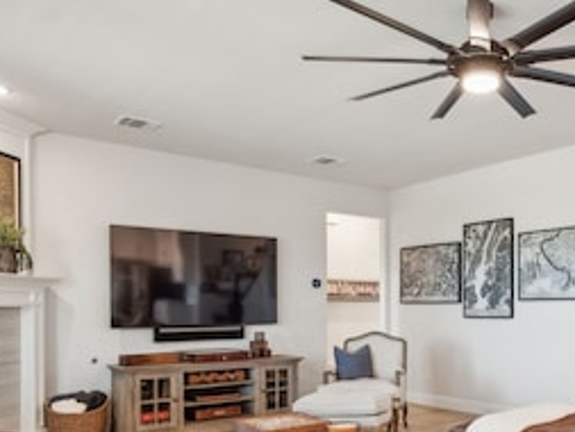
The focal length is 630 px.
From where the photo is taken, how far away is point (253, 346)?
250 inches

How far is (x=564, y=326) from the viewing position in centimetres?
543

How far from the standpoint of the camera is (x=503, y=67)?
2788 millimetres

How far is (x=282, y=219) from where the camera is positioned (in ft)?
23.0

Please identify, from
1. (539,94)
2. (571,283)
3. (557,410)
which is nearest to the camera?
(557,410)

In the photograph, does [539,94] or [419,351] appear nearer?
[539,94]

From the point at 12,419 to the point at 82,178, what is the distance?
207 cm

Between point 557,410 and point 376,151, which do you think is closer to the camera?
point 557,410

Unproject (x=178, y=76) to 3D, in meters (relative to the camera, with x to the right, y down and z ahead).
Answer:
(-0.62, -0.84, 4.45)

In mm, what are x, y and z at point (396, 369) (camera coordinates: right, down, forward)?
(1016, 1428, 5628)

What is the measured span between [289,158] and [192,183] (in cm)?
97

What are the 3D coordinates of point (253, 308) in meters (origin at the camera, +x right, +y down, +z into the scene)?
(-0.30, 0.97, 6.59)

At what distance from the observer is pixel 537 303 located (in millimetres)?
5736

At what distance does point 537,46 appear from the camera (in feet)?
11.8

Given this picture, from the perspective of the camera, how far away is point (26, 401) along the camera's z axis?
541cm

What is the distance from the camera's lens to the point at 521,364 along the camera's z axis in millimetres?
5795

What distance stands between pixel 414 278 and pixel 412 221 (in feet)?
2.26

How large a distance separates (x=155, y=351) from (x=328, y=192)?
102 inches

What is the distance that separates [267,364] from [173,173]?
201 cm

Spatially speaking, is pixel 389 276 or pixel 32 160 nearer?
pixel 32 160

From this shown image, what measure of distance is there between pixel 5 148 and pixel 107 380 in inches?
79.7

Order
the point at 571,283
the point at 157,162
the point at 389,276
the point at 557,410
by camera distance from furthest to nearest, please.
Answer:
the point at 389,276 > the point at 157,162 > the point at 571,283 > the point at 557,410

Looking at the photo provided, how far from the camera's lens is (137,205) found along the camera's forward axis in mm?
6279
